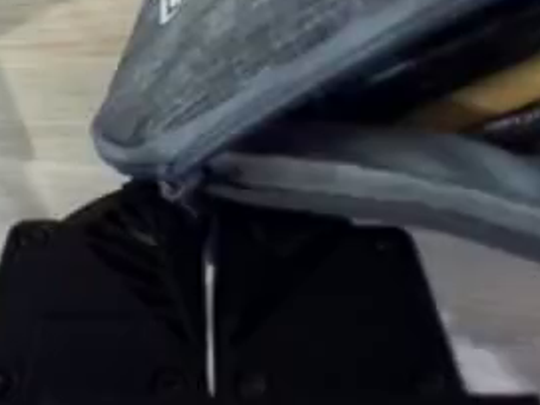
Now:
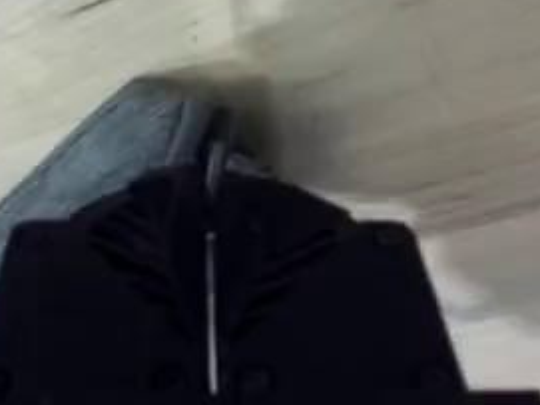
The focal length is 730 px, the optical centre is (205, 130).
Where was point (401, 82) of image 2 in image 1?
out of view
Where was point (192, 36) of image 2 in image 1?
out of view
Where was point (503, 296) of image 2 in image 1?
out of view
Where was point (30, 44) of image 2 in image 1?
out of view
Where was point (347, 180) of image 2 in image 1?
out of view
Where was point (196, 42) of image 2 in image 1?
out of view
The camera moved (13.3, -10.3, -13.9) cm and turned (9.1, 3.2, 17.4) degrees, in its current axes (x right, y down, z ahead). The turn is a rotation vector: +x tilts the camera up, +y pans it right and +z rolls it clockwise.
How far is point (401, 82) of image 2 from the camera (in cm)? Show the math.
Same point in image 1: out of view, so can't triangulate
Depth ≈ 27.8 cm
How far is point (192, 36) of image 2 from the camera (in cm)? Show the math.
Same point in image 1: out of view, so can't triangulate
Depth ≈ 29.8 cm
